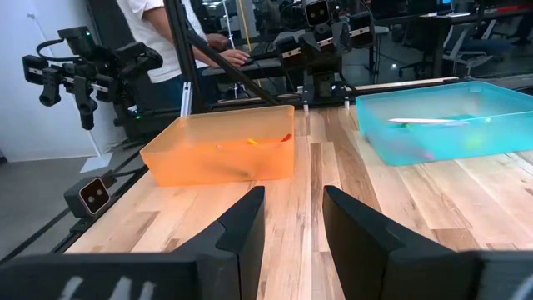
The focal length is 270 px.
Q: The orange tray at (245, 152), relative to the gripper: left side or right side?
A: left
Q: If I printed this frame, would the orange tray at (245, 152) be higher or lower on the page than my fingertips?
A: higher
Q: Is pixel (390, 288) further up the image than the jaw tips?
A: no
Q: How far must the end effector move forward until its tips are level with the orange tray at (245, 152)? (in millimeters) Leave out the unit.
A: 290
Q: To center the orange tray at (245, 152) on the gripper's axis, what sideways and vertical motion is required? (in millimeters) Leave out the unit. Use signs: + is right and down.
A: [-52, 93]
